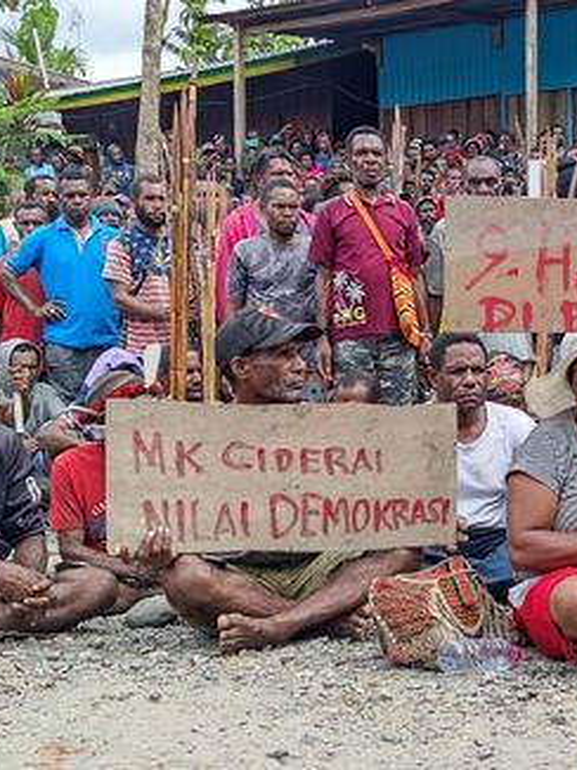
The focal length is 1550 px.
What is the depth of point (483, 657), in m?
4.83
